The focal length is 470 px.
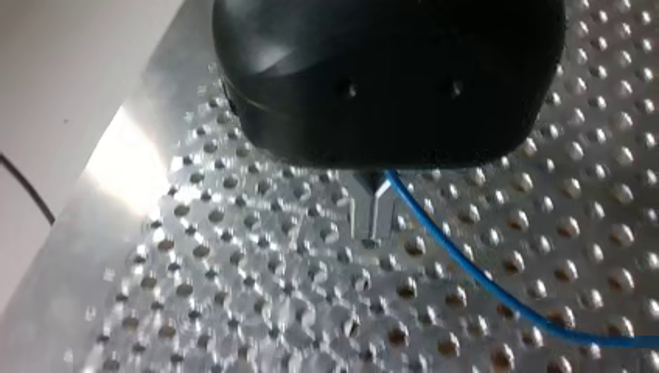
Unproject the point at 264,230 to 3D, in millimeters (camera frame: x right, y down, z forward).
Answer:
(-34, 14, 227)

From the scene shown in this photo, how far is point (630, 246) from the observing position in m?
0.19

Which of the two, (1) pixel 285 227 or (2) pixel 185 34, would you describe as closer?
(1) pixel 285 227

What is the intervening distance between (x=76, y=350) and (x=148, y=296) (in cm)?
3.9

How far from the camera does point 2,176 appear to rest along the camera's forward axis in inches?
11.10

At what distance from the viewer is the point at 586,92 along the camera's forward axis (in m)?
0.23

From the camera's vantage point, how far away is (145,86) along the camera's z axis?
0.29 meters

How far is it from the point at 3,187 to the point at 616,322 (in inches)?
12.64

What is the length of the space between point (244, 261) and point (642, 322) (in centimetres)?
16.5

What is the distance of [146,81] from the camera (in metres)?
0.29

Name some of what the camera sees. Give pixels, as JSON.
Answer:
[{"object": "cable", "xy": [471, 269]}]

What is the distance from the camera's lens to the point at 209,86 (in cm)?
28.1

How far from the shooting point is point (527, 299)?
18.9 cm

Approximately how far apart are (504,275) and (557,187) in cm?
4.8

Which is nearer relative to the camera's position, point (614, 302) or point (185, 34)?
point (614, 302)

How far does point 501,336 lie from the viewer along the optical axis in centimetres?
18.4

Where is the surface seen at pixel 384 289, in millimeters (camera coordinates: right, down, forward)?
(21, 38, 202)

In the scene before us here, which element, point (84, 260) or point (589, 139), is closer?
point (589, 139)
